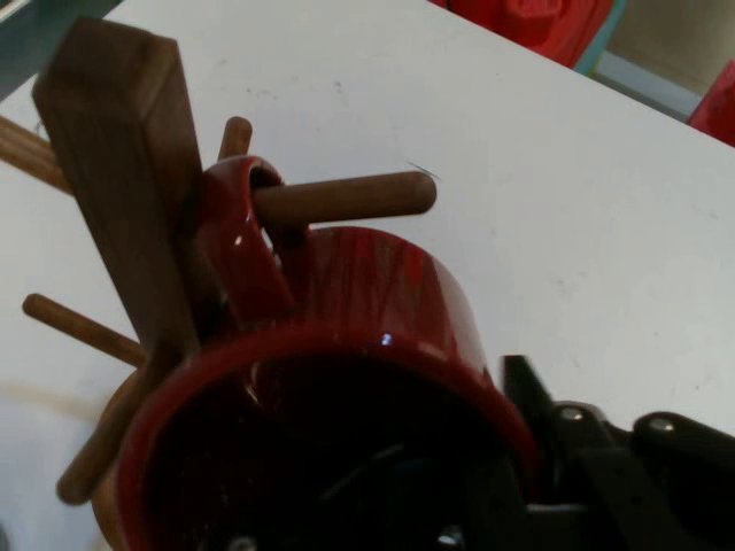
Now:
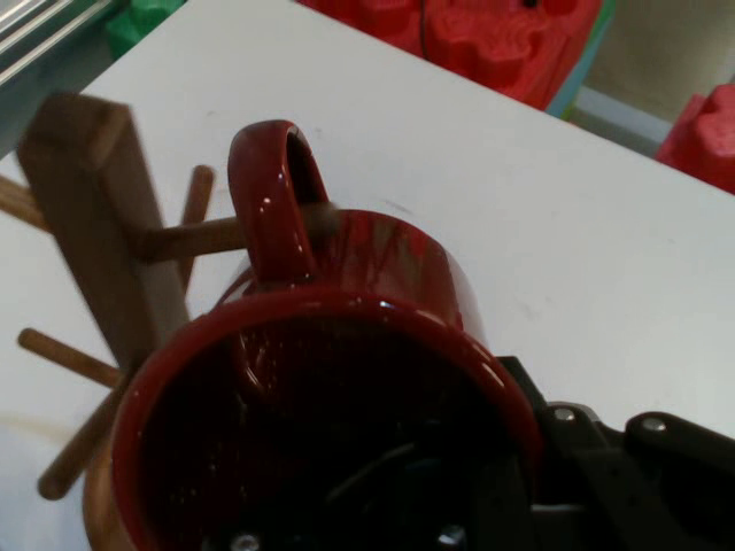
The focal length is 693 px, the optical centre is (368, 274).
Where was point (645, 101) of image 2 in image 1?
[665, 66]
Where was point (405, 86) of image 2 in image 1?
[432, 40]
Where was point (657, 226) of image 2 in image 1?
[697, 199]
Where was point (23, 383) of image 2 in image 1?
[25, 350]
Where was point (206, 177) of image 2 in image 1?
[243, 132]
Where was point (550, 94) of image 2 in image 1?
[578, 54]
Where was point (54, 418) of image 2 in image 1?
[58, 387]
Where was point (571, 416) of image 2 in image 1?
on the gripper
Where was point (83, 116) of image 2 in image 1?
[120, 51]
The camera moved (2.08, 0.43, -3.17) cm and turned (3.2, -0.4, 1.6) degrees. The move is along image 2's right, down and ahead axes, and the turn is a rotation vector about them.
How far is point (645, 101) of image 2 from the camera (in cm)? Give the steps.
In image 1: (665, 66)
Lens distortion: small
With the camera's turn undone = (665, 66) rotated by (-3.2, 0.4, -1.6) degrees = (661, 99)
Shift in x = 661 - 645 = 16 px
Pixels from centre = 661 - 368 = 293 px
Depth = (focal length * move right - pixels from centre * move ahead) / shift = (693 * 2.08 - 293 * (-3.17)) / 16 = (1441.44 - (-928.81)) / 16 = 2370.25 / 16 = 148.1 cm
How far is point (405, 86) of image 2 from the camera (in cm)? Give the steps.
In image 1: (432, 40)
Lens distortion: small
With the camera's turn undone = (432, 40) rotated by (-3.2, 0.4, -1.6) degrees = (430, 81)
Shift in x = 430 - 405 = 25 px
Pixels from centre = 430 - 368 = 62 px
Depth = (focal length * move right - pixels from centre * move ahead) / shift = (693 * 2.08 - 62 * (-3.17)) / 25 = (1441.44 - (-196.54)) / 25 = 1637.98 / 25 = 65.5 cm
